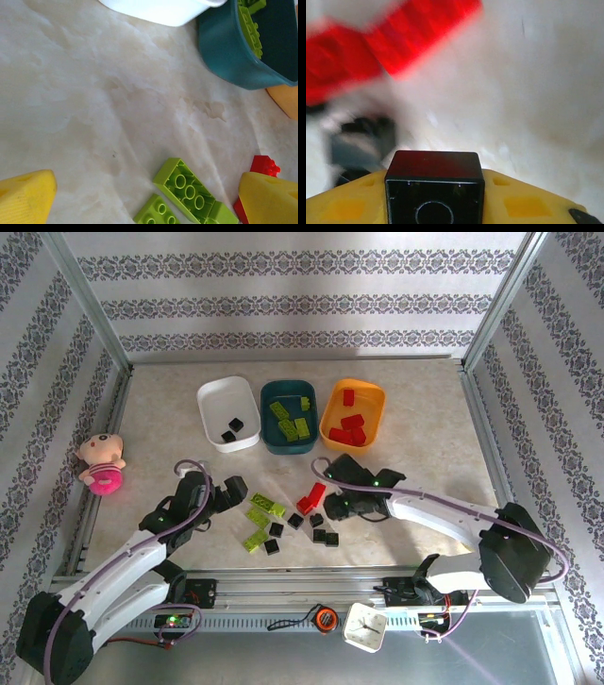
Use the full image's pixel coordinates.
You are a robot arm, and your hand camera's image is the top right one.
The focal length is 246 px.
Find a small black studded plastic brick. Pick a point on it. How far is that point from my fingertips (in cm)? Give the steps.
Where the fingertips would meet: pixel (430, 184), depth ≈ 9.3 cm
Small black studded plastic brick: pixel (435, 188), depth ≈ 7.0 cm
Ahead = object depth - fingertip depth = 7.0 - 9.3 = -2.3 cm
Right of the fingertips ≈ 0.1 cm
Down from the fingertips ≈ -0.8 cm
Total distance = √(ahead² + right² + down²) = √((-2.3)² + 0.1² + (-0.8)²) = 2.4 cm
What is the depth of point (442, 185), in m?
0.070
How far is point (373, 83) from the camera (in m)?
0.161
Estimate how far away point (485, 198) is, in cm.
6.9
